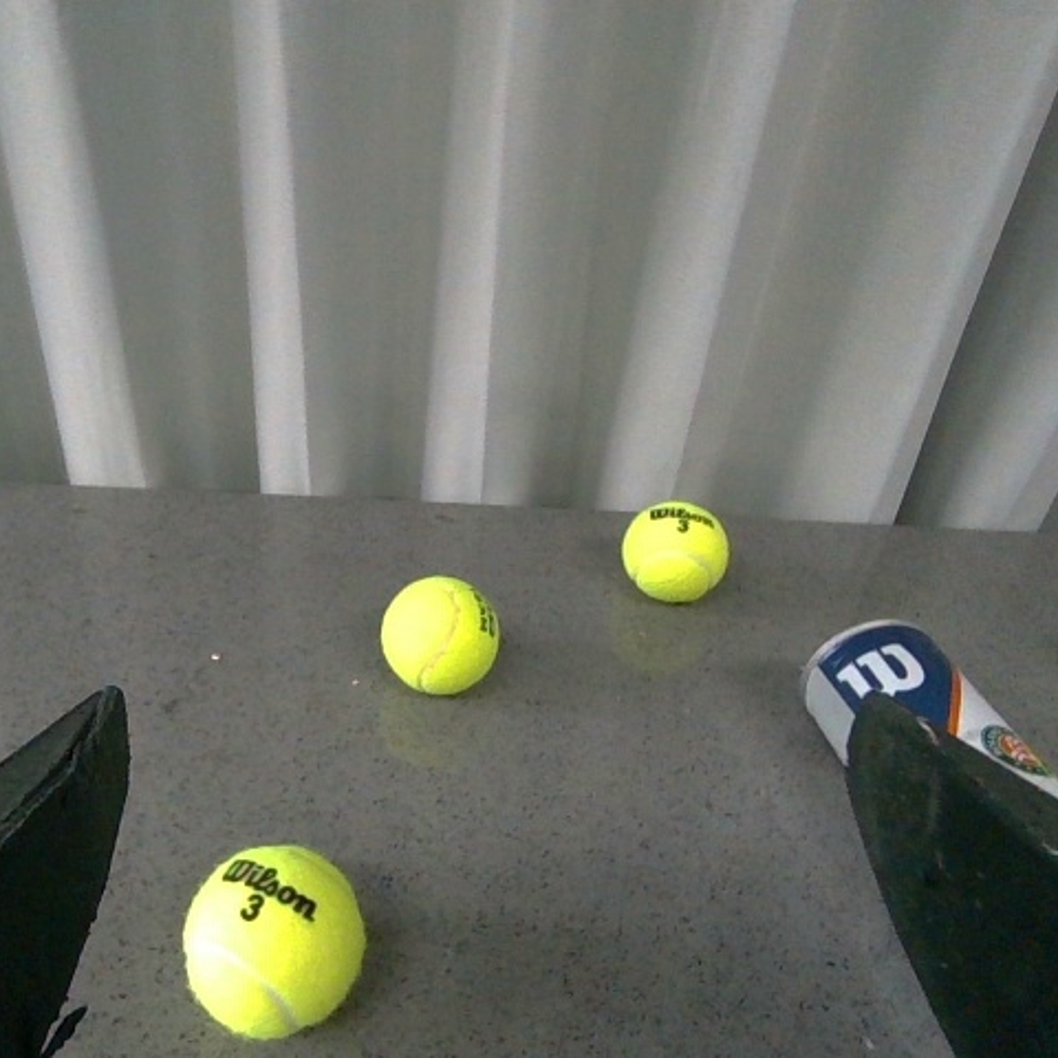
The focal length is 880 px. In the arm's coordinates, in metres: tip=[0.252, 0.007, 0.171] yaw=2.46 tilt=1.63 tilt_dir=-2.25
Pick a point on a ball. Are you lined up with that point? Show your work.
Ball: at (272, 937)
Spot straight below the gripper: below the picture
Gap right in the picture: about -0.049 m
Gap up in the picture: about 0.134 m
Picture right, in the arm's axes = (cos(yaw), sin(yaw)) = (cos(2.46), sin(2.46)) = (-0.777, 0.630)
Picture up, in the arm's axes = (-sin(yaw), cos(yaw)) = (-0.630, -0.777)
Move = gap right * picture right + gap up * picture up = -0.049 * (-0.777, 0.630) + 0.134 * (-0.630, -0.777) = (-0.046, -0.135) m
New position = tip + move = (0.252, 0.007) + (-0.046, -0.135) = (0.206, -0.128) m
Length of the move = sqrt((-0.046)^2 + (-0.135)^2) = 0.143 m
Lined up (within 0.02 m)? 0.143 >= 0.02, so no
